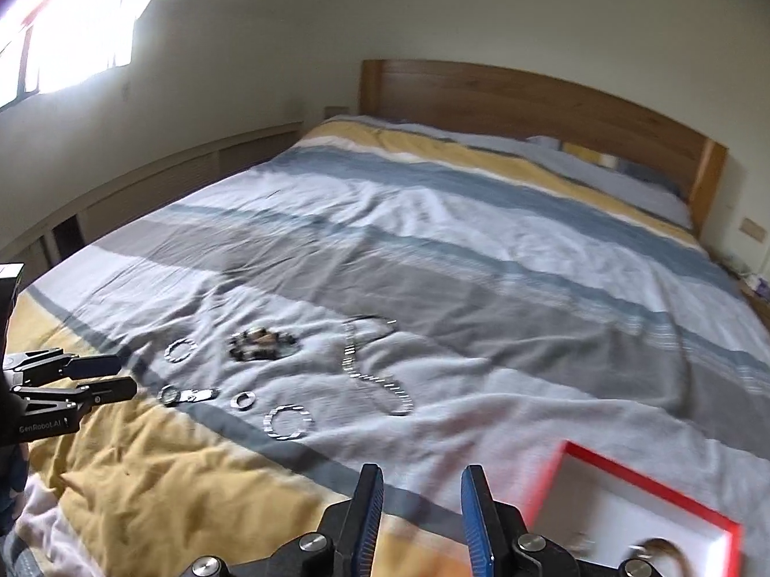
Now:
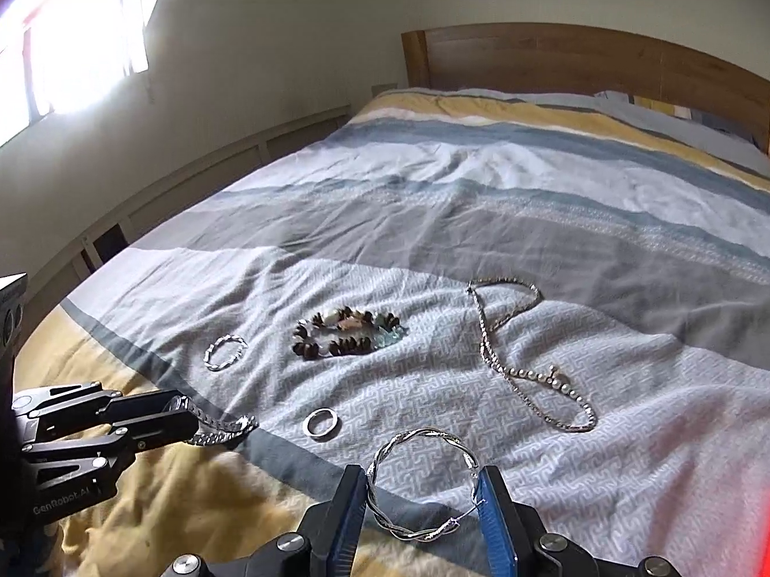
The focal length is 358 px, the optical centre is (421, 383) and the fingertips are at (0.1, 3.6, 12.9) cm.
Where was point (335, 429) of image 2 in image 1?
[251, 404]
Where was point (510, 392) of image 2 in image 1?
[359, 388]
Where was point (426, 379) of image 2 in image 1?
[309, 377]
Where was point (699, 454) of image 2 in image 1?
[484, 436]
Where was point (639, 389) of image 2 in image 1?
[450, 393]
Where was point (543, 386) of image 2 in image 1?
[380, 387]
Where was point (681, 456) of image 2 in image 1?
[467, 435]
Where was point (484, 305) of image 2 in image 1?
[355, 332]
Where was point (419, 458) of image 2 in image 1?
[293, 420]
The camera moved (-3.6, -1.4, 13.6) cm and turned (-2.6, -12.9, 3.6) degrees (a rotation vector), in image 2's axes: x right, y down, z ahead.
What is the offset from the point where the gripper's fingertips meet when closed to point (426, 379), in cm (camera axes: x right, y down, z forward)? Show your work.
Same point in image 1: (309, 377)
Lens distortion: too large to triangulate
Depth by eye ≈ 21.6 cm
Right of the camera = (x - centre x) · depth / focal length = (426 - 421) · 21.6 / 358 = 0.3 cm
Down from the camera = (y - centre y) · depth / focal length = (379 - 383) · 21.6 / 358 = -0.2 cm
Offset = (right, down, depth) - fingertips = (0.3, -0.2, 21.6) - (0.1, 3.6, 12.9) = (0.2, -3.8, 8.7) cm
Between the fingers? no
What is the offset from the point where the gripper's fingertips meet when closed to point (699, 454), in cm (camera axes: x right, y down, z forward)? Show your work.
Same point in image 1: (484, 436)
Lens distortion: too large to triangulate
Depth by eye ≈ 15.8 cm
Right of the camera ≈ 16.2 cm
Down from the camera ≈ 4.1 cm
Offset = (right, down, depth) - fingertips = (16.2, 4.1, 15.8) - (0.1, 3.6, 12.9) = (16.1, 0.5, 2.9) cm
Between the fingers? no
